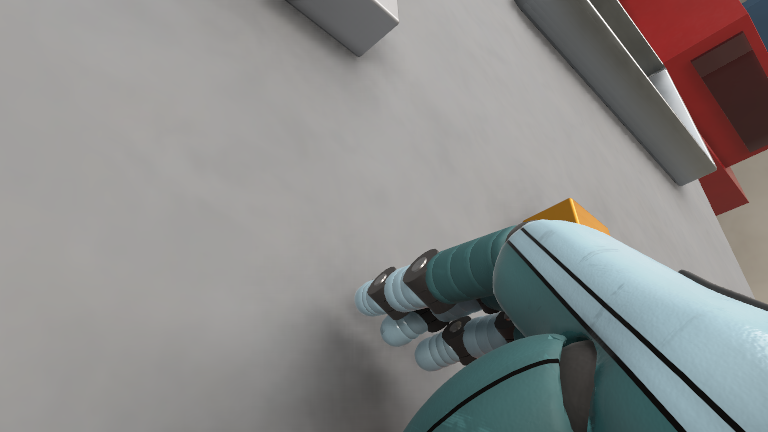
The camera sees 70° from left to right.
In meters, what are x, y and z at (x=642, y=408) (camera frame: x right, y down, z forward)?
(0.030, 0.022, 0.063)

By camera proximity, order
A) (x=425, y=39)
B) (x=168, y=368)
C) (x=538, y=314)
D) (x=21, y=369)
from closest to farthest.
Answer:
(x=538, y=314)
(x=21, y=369)
(x=168, y=368)
(x=425, y=39)

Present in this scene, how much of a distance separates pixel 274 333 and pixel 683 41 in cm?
317.3

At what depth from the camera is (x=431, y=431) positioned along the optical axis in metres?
0.081

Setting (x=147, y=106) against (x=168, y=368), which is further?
(x=147, y=106)

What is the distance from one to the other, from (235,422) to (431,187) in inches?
6.49

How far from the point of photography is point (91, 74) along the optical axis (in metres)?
0.161

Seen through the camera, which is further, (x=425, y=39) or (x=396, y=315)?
(x=425, y=39)

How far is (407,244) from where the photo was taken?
0.794ft

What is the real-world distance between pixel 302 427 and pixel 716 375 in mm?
125

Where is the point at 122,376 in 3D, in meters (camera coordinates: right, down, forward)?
(-0.062, 0.038, 0.130)

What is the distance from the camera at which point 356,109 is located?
261mm

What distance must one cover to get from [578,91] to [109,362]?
620 mm

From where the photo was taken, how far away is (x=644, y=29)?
9.791ft

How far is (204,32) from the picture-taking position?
20.5 cm

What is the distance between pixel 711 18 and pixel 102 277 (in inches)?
127.64

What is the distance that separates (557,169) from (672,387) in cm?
40.8

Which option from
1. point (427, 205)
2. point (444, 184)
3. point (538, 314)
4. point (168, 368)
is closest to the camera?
point (538, 314)

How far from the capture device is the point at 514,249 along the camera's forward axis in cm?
11.2

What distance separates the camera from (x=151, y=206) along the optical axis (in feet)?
0.511

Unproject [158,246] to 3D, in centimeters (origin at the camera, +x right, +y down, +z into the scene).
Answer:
(-6.2, 0.8, 15.2)

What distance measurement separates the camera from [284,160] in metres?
0.207

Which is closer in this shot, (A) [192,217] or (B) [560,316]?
(B) [560,316]
